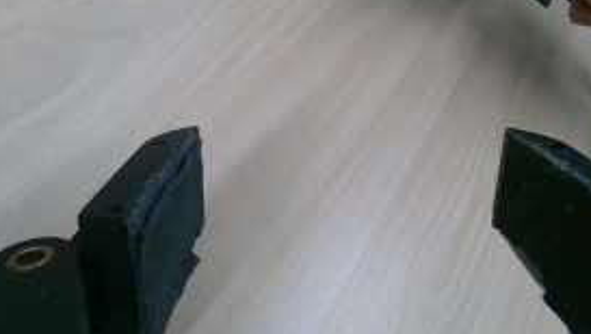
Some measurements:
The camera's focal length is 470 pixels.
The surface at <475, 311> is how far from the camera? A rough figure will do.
About 20 cm

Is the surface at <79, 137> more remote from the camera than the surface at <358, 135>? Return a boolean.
False

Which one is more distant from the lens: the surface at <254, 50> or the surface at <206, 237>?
The surface at <254, 50>

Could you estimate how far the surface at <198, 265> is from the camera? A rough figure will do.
About 16 cm

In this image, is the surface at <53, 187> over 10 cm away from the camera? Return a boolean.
True

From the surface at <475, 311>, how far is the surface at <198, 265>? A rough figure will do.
About 12 cm

